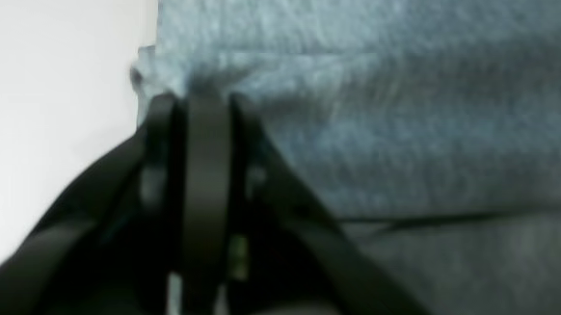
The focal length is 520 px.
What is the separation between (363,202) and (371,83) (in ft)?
0.116

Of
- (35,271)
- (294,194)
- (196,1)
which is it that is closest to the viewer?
(35,271)

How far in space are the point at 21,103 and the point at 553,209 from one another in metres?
0.170

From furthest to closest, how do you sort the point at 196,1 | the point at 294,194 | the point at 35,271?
the point at 196,1 > the point at 294,194 > the point at 35,271

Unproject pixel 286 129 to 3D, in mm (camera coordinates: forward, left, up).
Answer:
(156, -1, 8)

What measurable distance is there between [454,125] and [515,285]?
0.168 ft

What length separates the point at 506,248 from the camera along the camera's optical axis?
168 mm

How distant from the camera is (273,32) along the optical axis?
158 millimetres

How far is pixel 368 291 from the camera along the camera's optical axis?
0.238 feet

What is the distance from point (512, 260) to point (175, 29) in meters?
0.122

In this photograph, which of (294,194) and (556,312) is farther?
(556,312)

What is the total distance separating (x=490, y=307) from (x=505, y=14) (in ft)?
0.291

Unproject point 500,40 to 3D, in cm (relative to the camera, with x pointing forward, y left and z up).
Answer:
(16.8, -6.5, 3.5)

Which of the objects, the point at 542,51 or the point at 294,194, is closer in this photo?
the point at 294,194

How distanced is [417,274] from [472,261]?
17mm

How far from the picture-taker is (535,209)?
0.555 feet

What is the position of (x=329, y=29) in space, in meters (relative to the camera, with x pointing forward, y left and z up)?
(0.162, -0.014, 0.039)

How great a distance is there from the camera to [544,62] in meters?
0.170

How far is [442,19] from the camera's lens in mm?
168

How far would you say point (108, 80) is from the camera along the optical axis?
0.168 meters

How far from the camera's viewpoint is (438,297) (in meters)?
0.165

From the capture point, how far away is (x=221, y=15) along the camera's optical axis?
0.155m

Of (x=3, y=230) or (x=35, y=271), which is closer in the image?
(x=35, y=271)
